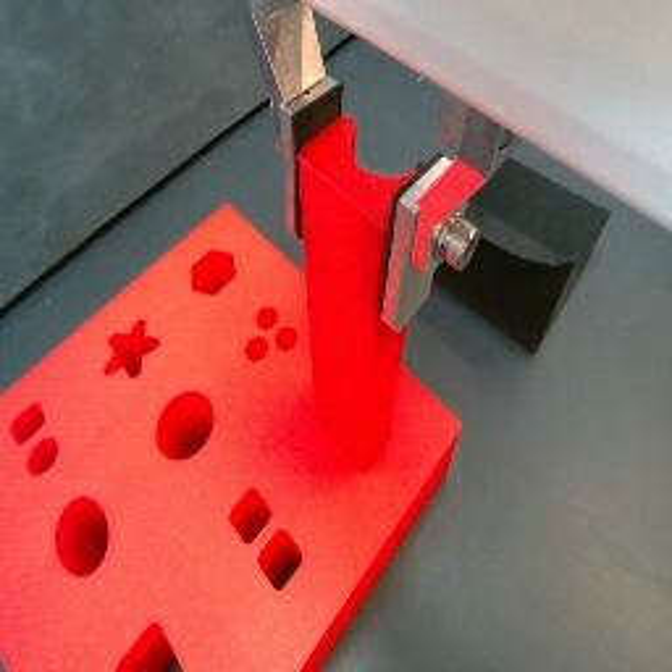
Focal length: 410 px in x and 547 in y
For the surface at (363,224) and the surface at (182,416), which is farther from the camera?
surface at (182,416)

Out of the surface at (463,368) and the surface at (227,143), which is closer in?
surface at (463,368)

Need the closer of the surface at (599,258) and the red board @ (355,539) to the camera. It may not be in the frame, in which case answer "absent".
red board @ (355,539)

